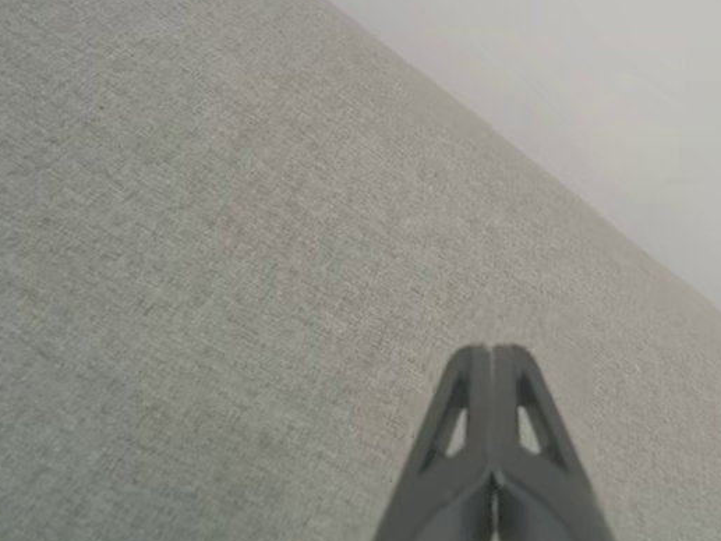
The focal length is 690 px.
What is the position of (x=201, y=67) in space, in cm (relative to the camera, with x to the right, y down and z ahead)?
(-6.3, -8.3, 29.0)

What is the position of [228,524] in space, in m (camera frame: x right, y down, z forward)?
(-0.031, 0.062, 0.178)

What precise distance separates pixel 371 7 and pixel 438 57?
7.3 centimetres

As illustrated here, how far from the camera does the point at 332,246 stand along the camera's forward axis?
0.839 feet

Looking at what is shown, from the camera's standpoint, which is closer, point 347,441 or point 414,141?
point 347,441

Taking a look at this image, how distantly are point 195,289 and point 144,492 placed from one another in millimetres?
62

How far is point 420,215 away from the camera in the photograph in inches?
11.70

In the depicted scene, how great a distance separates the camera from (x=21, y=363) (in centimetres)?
17.9

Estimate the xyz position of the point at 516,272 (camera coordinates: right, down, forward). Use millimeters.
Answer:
(71, 1, 305)

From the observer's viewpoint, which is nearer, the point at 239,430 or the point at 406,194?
the point at 239,430

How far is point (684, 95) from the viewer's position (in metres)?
0.569

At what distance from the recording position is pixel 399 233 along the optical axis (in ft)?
0.923

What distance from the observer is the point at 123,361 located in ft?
0.627

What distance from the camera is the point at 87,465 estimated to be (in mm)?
172

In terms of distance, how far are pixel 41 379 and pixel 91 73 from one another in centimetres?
12.3

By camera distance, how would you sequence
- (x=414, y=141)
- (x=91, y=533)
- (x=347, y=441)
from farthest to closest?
(x=414, y=141), (x=347, y=441), (x=91, y=533)

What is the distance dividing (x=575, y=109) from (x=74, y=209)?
0.499m

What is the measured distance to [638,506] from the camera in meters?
0.245

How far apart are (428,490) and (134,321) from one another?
14.1cm

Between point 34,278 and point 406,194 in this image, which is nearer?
point 34,278

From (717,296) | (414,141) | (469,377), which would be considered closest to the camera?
(469,377)

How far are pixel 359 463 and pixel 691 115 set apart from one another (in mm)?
518

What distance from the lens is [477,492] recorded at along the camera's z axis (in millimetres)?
76
